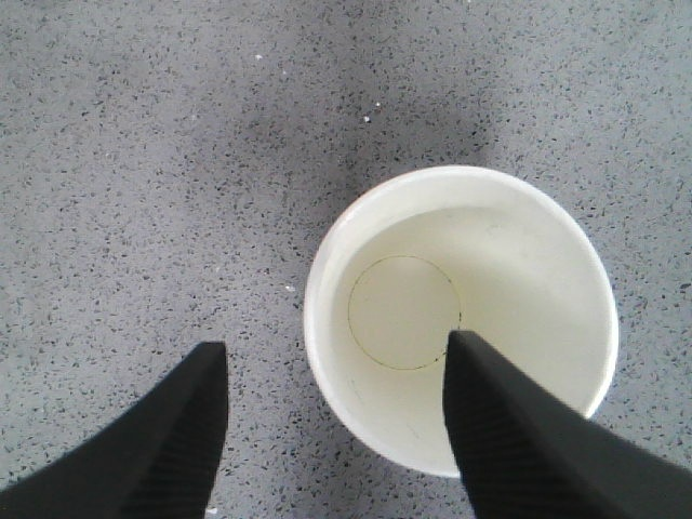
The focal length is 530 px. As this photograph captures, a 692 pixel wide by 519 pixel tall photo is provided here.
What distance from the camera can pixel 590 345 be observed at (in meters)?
0.158

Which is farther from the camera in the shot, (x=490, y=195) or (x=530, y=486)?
(x=490, y=195)

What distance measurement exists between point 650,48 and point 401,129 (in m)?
0.148

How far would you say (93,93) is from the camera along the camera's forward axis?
11.73 inches

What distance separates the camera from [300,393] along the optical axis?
270mm

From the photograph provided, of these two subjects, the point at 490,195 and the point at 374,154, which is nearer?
the point at 490,195

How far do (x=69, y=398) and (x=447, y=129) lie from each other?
24.1 cm

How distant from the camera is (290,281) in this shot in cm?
27.9

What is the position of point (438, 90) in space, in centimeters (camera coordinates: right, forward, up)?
(5.8, 29.6, 8.2)

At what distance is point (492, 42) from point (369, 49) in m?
0.069

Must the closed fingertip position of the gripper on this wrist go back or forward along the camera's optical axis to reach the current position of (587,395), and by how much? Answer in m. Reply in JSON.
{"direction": "forward", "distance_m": 0.032}

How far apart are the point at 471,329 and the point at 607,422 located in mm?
85

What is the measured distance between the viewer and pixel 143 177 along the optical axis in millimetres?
289

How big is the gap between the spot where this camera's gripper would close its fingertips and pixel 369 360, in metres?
0.151

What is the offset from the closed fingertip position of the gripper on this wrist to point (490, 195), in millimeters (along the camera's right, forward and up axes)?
(47, 42, 43)

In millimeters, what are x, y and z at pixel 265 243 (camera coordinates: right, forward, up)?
(-36, 283, -3)

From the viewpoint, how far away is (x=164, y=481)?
0.078 meters

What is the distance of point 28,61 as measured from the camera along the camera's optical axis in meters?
0.302

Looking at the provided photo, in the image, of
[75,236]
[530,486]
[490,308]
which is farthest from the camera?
[75,236]

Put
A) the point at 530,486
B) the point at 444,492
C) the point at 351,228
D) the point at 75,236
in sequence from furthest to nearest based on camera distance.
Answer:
the point at 75,236, the point at 444,492, the point at 351,228, the point at 530,486

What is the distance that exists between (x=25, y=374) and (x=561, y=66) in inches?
12.89

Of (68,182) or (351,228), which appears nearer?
(351,228)

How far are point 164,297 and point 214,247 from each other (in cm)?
3.6

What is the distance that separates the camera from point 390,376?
26.1cm

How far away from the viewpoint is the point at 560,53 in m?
0.300

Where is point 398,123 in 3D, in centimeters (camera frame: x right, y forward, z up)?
(3.5, 29.3, 6.2)

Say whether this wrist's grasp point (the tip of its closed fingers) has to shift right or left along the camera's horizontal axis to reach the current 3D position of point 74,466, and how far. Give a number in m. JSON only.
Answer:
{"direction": "left", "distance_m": 0.034}
